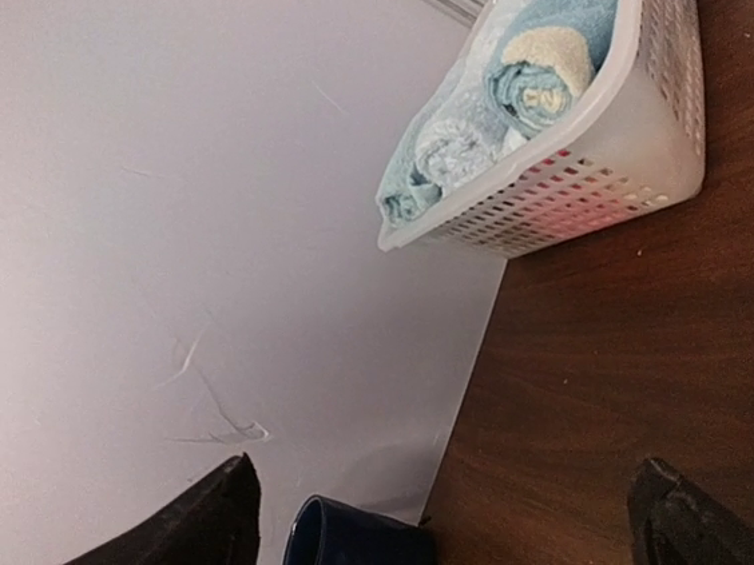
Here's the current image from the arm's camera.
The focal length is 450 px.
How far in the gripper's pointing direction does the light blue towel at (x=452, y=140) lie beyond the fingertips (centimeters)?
18.0
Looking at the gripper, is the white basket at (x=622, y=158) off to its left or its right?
right
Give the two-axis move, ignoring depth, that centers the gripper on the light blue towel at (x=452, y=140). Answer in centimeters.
right: 0.4, then up: 4.6
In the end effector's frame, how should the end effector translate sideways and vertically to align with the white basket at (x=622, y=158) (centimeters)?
right: 7.9, then up: 5.0
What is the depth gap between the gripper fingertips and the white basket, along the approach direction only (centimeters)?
12.6
